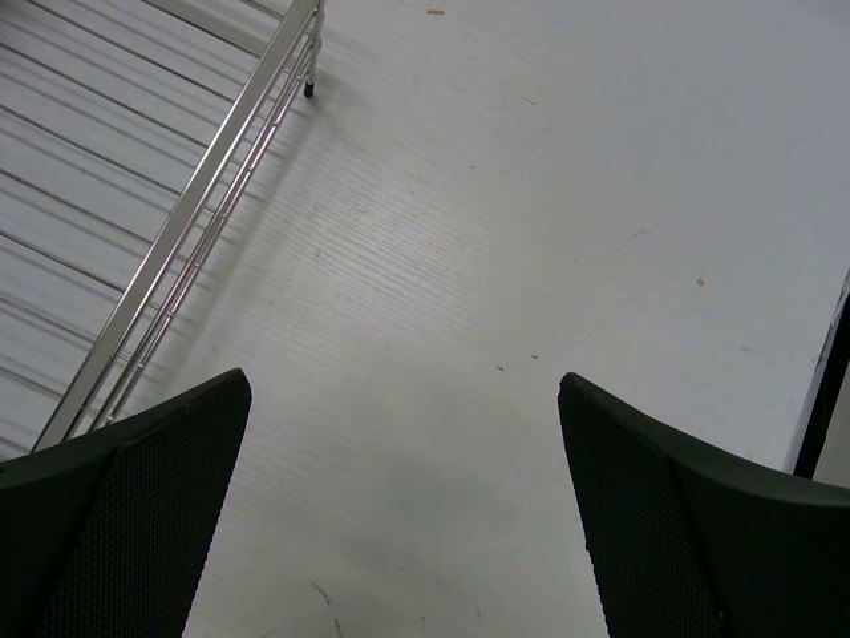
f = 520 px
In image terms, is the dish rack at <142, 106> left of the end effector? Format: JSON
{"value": true}
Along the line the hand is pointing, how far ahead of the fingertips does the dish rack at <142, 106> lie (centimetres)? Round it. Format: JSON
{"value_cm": 21}
